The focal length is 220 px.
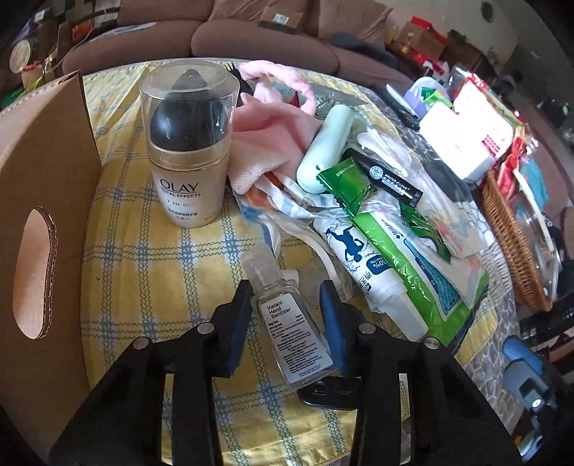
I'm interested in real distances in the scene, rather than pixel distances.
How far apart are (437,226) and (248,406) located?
0.176 meters

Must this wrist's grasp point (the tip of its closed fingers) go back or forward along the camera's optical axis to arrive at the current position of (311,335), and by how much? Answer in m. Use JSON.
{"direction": "back", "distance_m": 0.029}

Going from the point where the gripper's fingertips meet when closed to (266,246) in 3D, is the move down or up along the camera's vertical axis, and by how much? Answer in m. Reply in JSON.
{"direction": "up", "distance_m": 0.025}

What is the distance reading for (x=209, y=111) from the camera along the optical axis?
0.263ft

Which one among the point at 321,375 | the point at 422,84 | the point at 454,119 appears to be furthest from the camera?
the point at 422,84

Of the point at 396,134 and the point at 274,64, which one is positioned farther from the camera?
the point at 396,134

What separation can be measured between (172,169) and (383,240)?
13.2cm

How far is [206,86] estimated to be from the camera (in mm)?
74

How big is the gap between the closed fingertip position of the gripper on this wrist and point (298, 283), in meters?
0.011

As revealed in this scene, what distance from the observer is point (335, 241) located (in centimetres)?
13.9

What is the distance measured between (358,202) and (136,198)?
5.98 inches

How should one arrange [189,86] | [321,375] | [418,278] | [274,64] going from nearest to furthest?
[189,86]
[321,375]
[418,278]
[274,64]

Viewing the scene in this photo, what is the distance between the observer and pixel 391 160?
0.537 feet

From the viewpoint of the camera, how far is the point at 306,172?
131 mm

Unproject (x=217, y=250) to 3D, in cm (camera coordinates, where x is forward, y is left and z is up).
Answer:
(13.5, 4.3, -1.2)

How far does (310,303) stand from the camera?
13.3 cm

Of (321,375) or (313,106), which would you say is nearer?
(321,375)

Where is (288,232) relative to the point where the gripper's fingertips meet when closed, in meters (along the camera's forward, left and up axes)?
(0.015, -0.002, 0.034)

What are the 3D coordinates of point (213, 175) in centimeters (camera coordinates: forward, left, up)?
(11.0, 3.8, 2.9)

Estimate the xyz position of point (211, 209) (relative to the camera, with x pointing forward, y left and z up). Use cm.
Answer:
(13.5, 4.7, 1.3)

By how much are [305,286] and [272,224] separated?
1.83 inches

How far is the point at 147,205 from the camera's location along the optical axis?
134mm

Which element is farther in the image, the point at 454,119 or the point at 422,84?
the point at 422,84

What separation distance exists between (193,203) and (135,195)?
0.194 ft

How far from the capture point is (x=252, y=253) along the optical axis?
0.136m

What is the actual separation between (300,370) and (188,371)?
59mm

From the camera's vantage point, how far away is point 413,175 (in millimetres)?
168
